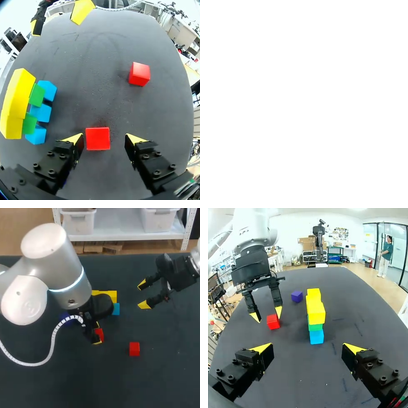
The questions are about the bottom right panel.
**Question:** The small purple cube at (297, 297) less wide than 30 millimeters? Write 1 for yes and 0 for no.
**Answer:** 0

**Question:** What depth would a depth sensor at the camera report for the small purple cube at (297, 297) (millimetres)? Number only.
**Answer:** 327

